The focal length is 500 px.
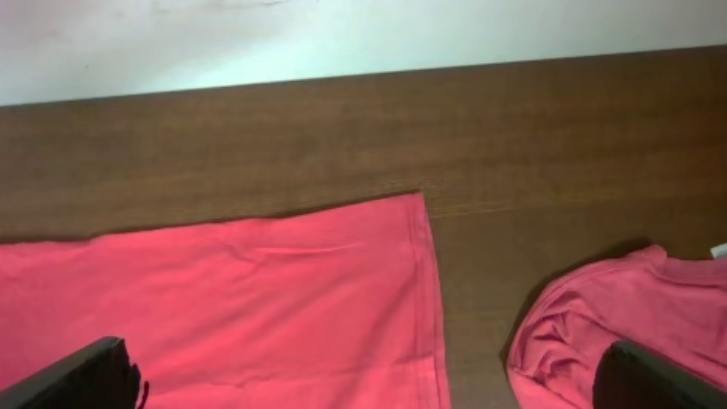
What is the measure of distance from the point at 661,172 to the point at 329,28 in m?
0.325

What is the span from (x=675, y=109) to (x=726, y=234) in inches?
4.89

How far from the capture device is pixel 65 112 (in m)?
0.470

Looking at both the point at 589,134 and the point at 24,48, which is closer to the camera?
the point at 24,48

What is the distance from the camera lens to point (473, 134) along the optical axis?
46.5cm

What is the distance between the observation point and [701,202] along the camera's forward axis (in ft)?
1.468

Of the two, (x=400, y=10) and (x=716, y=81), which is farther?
(x=716, y=81)

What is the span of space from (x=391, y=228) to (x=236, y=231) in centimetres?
13.4

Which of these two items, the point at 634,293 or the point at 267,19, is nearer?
the point at 267,19

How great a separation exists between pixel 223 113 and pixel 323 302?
0.654 feet

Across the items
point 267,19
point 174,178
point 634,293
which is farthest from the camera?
point 174,178

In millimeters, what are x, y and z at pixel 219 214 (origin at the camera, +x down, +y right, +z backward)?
(9, -127, -444)

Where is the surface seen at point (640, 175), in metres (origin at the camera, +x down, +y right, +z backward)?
(-0.026, 0.252, -0.454)

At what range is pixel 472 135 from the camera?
18.27 inches

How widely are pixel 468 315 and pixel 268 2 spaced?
0.964 feet

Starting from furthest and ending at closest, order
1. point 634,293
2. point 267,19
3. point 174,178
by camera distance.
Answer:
point 174,178 > point 634,293 > point 267,19

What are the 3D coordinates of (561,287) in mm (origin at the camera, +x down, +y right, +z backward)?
(68, 164, -419)

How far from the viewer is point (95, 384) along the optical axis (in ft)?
0.275

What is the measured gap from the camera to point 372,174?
0.453m

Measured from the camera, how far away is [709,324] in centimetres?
41.5

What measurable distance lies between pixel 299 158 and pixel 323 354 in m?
0.171

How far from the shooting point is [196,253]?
43.3 centimetres

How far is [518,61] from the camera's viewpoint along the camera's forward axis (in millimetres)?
486
